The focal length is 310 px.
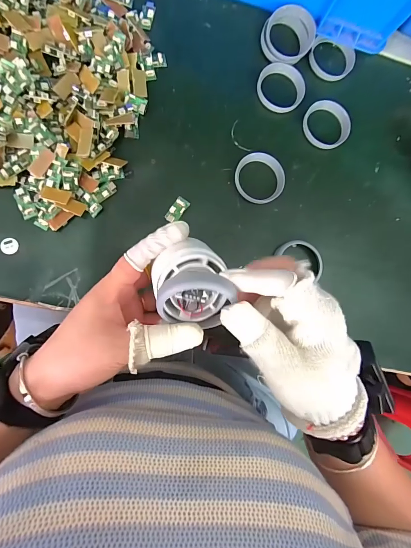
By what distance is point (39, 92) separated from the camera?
0.331m

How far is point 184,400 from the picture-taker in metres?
0.323

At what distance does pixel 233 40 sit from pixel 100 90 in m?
0.181

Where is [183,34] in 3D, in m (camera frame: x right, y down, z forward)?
(-0.027, -0.291, 0.372)

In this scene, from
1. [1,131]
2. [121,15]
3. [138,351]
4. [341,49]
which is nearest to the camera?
[138,351]

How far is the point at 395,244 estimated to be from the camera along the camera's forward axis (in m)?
0.392

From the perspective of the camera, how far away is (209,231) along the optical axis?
1.158 feet

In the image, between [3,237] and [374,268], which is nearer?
[3,237]

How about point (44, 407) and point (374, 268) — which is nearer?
point (44, 407)

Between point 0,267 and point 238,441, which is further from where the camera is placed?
point 0,267

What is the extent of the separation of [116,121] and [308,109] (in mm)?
237

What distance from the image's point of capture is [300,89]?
0.384m

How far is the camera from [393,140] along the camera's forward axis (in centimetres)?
41.1

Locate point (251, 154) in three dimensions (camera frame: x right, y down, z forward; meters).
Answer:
(0.054, -0.142, 0.363)

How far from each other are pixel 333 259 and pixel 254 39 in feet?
0.968

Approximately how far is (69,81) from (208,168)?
182 millimetres

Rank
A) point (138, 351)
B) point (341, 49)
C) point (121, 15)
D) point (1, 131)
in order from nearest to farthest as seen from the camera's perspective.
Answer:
point (138, 351), point (1, 131), point (121, 15), point (341, 49)

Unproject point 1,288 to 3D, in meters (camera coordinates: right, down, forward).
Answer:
(-0.210, 0.015, 0.315)

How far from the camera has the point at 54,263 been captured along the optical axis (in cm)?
32.3

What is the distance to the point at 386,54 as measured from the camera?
1.379 feet

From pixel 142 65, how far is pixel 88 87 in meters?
0.066

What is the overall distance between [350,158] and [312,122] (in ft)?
0.225

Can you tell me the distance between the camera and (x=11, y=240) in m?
0.321
